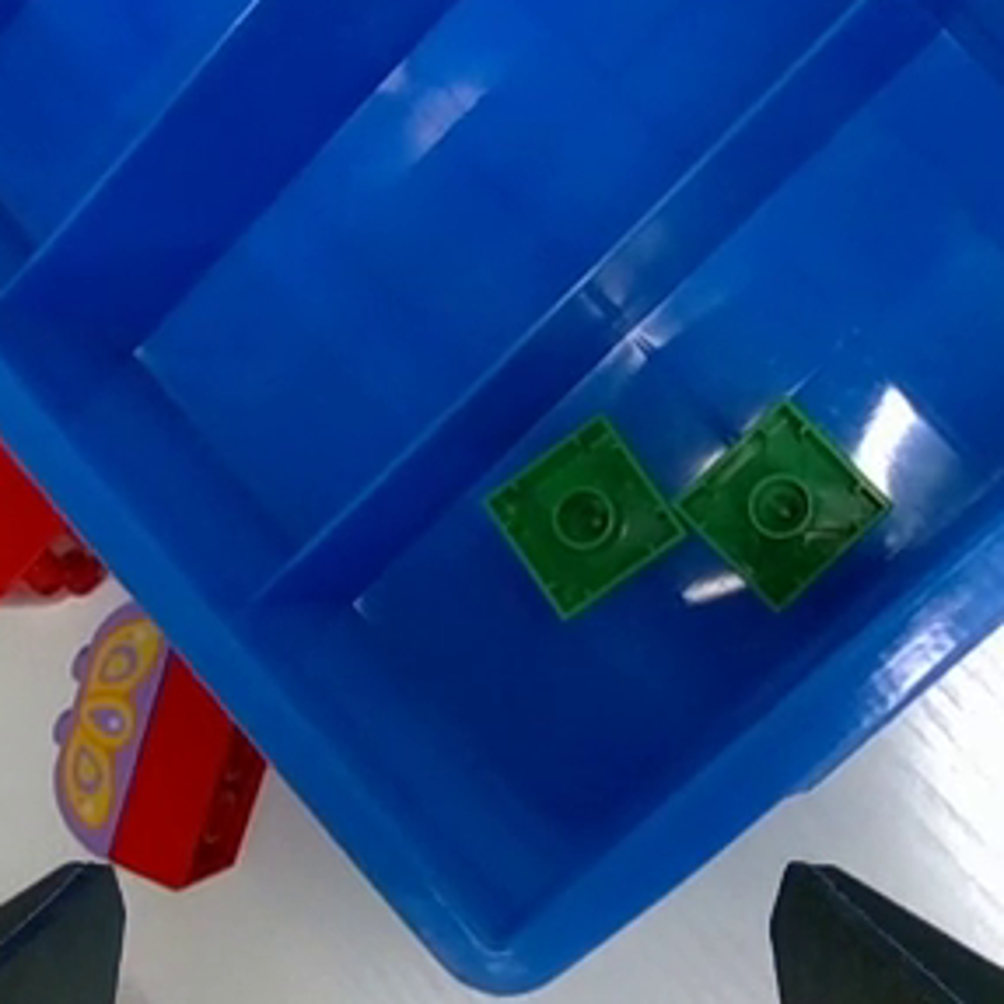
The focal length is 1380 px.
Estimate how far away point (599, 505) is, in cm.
29.1
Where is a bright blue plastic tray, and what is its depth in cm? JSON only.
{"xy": [299, 176], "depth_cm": 31.9}
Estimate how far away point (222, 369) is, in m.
0.33
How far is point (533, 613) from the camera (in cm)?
31.2
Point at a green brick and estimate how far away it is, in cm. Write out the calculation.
Location: (589, 522)
Opposite edges: (522, 562), (645, 475)
Size in the image = sqrt((645 - 522)**2 + (562 - 475)**2) = 151 px
Real size ~ 3.1 cm
Depth = focal length * real size / size in the image = 1380 * 3.1 / 151 = 28.3 cm
